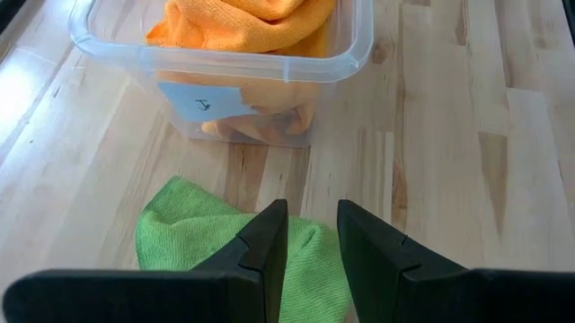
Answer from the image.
* **the green towel @ (194,238) L-R distance from jaws:** left 8.8 cm
* **the green towel @ (194,238) offset from the jaw tips along pointing direction:** 10.5 cm
